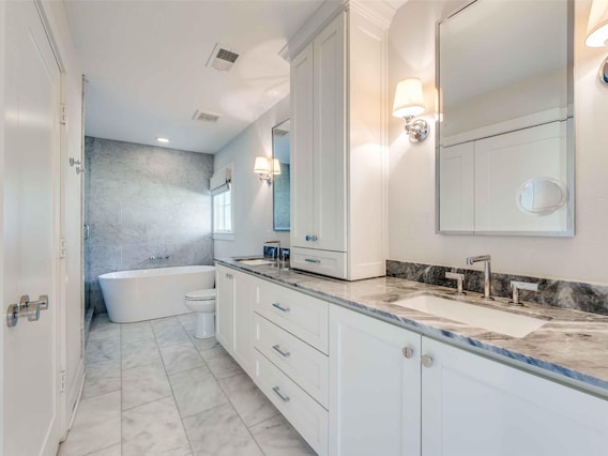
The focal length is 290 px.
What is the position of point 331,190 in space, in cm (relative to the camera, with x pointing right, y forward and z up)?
(17, 178, 24)

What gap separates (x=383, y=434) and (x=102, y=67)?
3153mm

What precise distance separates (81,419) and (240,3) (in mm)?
2709

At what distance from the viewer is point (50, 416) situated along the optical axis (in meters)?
1.40

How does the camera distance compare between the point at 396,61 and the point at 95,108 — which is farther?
the point at 95,108

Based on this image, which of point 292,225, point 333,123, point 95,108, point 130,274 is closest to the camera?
point 333,123

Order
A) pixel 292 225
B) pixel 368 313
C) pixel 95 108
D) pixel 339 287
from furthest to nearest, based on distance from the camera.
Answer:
pixel 95 108
pixel 292 225
pixel 339 287
pixel 368 313

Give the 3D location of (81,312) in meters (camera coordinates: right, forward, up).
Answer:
(-1.78, 2.30, -0.67)

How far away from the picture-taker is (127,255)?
4.34 metres

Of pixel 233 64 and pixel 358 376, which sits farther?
pixel 233 64

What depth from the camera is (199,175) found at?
4.93 meters

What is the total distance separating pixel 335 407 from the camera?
128cm

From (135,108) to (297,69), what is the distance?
2.12 meters

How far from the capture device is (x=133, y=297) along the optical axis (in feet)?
12.0

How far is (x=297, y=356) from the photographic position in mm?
1533

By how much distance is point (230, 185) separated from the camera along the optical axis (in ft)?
13.7

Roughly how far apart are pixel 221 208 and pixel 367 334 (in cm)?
403

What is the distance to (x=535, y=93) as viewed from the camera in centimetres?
119

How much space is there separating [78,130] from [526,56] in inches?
115

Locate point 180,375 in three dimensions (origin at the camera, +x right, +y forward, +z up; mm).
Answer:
(-996, 2313, -1187)

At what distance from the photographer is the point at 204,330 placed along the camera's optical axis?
3123mm

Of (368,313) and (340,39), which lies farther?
(340,39)

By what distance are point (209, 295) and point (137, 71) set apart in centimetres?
222
